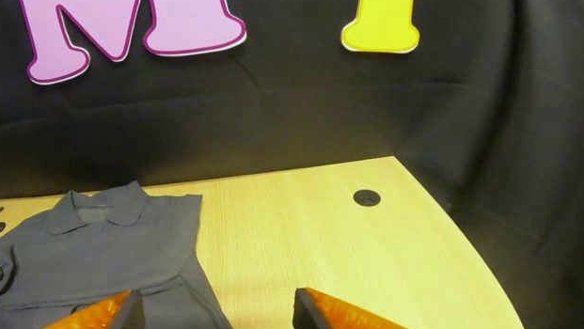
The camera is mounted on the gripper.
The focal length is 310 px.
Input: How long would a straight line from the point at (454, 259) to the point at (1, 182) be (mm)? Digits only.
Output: 930
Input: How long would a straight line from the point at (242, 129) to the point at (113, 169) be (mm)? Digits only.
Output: 266
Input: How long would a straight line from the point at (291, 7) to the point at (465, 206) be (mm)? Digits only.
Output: 647
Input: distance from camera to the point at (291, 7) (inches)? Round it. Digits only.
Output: 14
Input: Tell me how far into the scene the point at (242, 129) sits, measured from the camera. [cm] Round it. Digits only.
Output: 50
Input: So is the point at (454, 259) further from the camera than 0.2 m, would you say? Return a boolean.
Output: True
